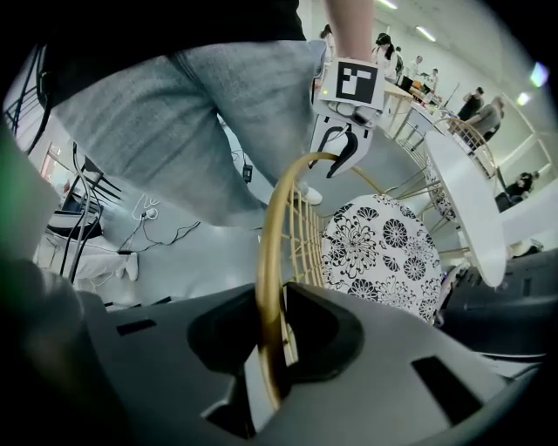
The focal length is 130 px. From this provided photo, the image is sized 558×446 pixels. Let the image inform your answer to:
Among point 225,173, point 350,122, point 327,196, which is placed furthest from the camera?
point 327,196

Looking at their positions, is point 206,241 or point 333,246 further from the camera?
point 206,241

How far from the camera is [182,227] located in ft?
3.207

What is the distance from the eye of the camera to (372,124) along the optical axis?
153mm

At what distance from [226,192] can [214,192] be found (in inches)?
1.62

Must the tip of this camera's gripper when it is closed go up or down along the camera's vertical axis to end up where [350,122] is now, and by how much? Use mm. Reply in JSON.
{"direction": "up", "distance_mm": 208}

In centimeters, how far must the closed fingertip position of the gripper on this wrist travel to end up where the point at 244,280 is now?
81.7

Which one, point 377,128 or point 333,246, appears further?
point 377,128

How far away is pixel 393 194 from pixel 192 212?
1.369m

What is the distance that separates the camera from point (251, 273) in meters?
0.819

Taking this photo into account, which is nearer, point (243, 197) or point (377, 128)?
point (243, 197)

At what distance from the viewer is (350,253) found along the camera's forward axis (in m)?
0.280

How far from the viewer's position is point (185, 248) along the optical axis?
3.003ft

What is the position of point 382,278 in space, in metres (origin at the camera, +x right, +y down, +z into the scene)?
(0.251, 0.143, 0.256)

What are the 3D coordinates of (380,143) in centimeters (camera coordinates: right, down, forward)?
(109.1, -82.3, 108.9)

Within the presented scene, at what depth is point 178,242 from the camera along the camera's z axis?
93.6cm

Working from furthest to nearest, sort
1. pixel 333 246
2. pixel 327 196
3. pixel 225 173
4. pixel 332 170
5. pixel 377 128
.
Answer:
1. pixel 377 128
2. pixel 327 196
3. pixel 225 173
4. pixel 333 246
5. pixel 332 170

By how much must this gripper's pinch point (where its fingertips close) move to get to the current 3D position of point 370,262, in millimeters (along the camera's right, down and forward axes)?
(225, 50, 164)

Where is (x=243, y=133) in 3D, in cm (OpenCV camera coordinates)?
(-8.5, -20.6, 27.7)

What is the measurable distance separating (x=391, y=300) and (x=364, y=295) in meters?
0.084

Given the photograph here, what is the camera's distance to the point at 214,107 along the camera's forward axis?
0.207 meters

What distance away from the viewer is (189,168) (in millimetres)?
251

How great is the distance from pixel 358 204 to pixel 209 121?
1.311ft

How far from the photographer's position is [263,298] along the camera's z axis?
8.5 centimetres

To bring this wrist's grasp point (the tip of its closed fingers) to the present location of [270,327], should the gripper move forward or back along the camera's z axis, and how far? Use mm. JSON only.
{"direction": "back", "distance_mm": 29}

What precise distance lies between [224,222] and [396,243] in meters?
0.562

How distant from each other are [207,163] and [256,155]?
139 mm
